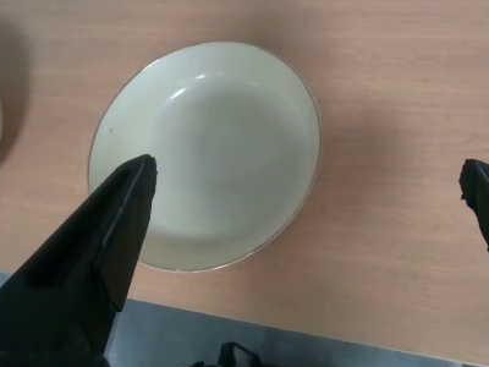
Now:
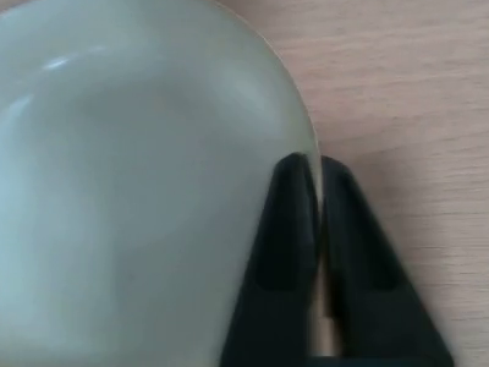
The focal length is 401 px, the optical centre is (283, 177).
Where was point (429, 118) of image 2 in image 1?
[414, 132]
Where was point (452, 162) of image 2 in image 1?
[423, 158]
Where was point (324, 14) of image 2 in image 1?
[364, 68]
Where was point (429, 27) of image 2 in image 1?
[423, 83]
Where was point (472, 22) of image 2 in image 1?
[449, 83]
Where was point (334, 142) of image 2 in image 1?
[357, 138]
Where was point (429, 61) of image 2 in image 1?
[420, 101]
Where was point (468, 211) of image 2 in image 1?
[427, 185]
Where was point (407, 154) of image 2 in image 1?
[398, 150]
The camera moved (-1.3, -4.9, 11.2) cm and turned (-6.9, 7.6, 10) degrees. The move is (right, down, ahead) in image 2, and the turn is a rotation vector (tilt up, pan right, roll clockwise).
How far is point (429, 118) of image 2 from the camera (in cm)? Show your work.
In image 1: (414, 132)
Lens distortion: small
Without the rotation = (414, 132) rotated by (6.9, -7.6, -10) degrees = (346, 67)
Parallax in x = 346 - 429 = -83 px
Pixels from centre = 346 - 283 = 63 px
Depth = (focal length × move right - pixels from centre × move ahead) / parallax = (401 × (-1.3) - 63 × 11.2) / (-83) = (-521.3 - 705.6) / (-83) = -1226.9 / (-83) = 14.8 cm
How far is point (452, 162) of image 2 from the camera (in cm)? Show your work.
In image 1: (423, 158)
Lens distortion: small
Without the rotation = (423, 158) rotated by (6.9, -7.6, -10) degrees = (358, 92)
Parallax in x = 358 - 452 = -94 px
Pixels from centre = 358 - 283 = 75 px
Depth = (focal length × move right - pixels from centre × move ahead) / parallax = (401 × (-1.3) - 75 × 11.2) / (-94) = (-521.3 - 840) / (-94) = -1361.3 / (-94) = 14.5 cm
